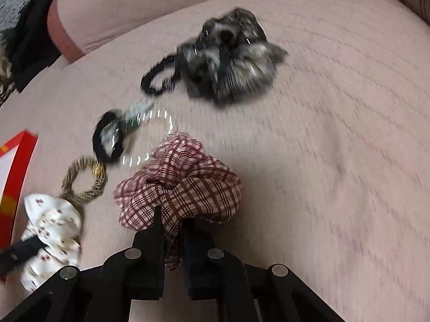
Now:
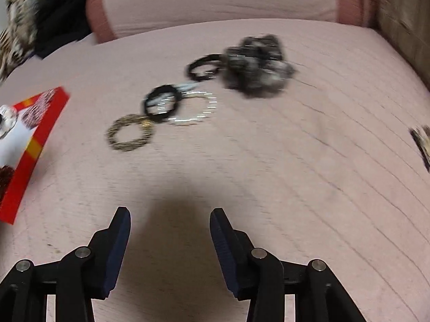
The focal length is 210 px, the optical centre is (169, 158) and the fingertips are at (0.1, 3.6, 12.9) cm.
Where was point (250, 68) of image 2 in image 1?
[214, 65]
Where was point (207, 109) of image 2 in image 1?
[166, 139]
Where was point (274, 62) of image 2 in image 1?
[252, 47]
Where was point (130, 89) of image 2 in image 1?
[86, 121]
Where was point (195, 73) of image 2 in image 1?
[153, 86]
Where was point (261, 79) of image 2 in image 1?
[234, 77]
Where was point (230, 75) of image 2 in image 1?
[191, 82]
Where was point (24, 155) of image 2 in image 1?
out of view
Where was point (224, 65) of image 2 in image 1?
[183, 68]
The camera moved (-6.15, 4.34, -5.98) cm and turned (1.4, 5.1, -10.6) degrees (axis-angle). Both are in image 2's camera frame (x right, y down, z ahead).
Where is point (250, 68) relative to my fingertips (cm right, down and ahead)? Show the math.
Match in image 1: (214, 65)
Lens distortion: too large to triangulate
Estimated depth ≈ 21.6 cm
Right of the camera ≈ 9.5 cm
Down from the camera ≈ -10.5 cm
Offset = (right, down, depth) - fingertips = (9.5, -10.5, 21.6) - (0.1, 3.6, 12.9) = (9.4, -14.1, 8.7) cm
Between the fingers? no
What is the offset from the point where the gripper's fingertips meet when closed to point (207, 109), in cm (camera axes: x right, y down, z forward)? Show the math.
Match in image 1: (166, 139)
Lens distortion: small
Corrected for the turn = (166, 139) rotated by (-1.4, -5.1, 10.6) degrees = (150, 142)
Disparity in x = 150 - 207 = -57 px
Pixels from centre = 150 - 169 = -19 px
Depth = (focal length · move right - pixels from centre · move ahead) / disparity = (210 · (-6.15) - (-19) · (-5.98)) / (-57) = (-1291.5 - 113.62) / (-57) = -1405.12 / (-57) = 24.7 cm
Right of the camera = (x - centre x) · depth / focal length = (207 - 169) · 24.7 / 210 = 4.5 cm
Down from the camera = (y - centre y) · depth / focal length = (109 - 158) · 24.7 / 210 = -5.8 cm
Offset = (right, down, depth) - fingertips = (4.5, -5.8, 24.7) - (0.1, 3.6, 12.9) = (4.4, -9.4, 11.8) cm
Between the fingers? no
